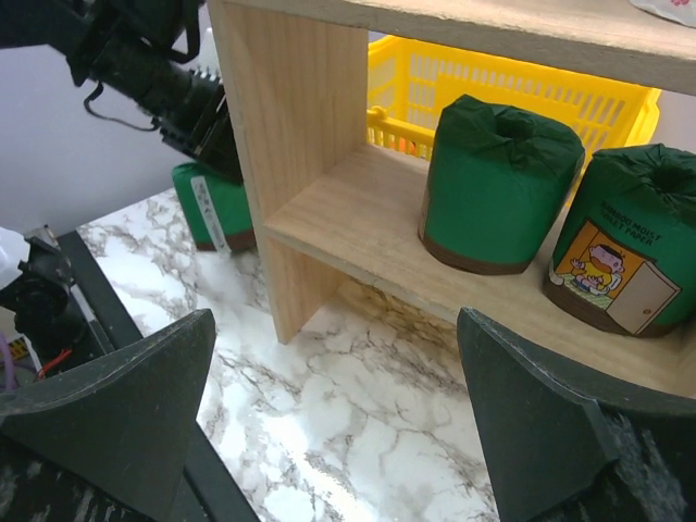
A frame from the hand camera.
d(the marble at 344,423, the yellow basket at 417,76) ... 640 millimeters
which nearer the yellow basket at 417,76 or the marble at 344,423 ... the marble
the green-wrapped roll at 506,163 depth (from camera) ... 300 millimeters
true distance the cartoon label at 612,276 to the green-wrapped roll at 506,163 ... 111 millimeters
